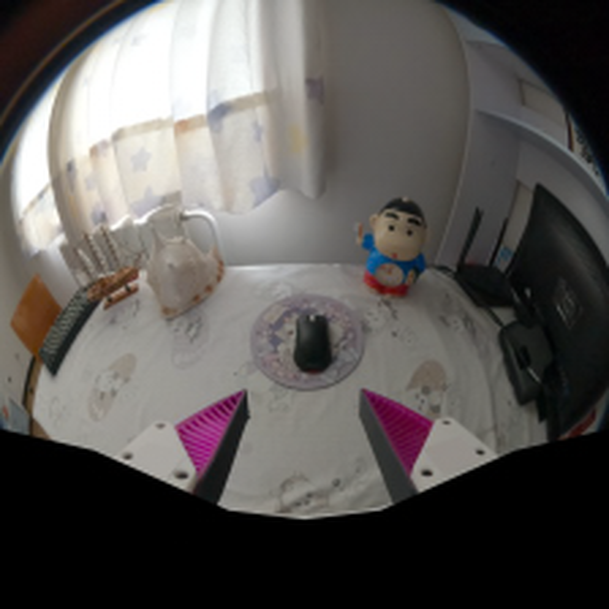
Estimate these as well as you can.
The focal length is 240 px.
### To pick up the round patterned plate, how wide is it across? [inches] Digits only.
8.7

### What is the true 3D distance from the cartoon figurine located at (395, 262) to the round patterned plate located at (273, 333)? [inches] Digits only.
11.5

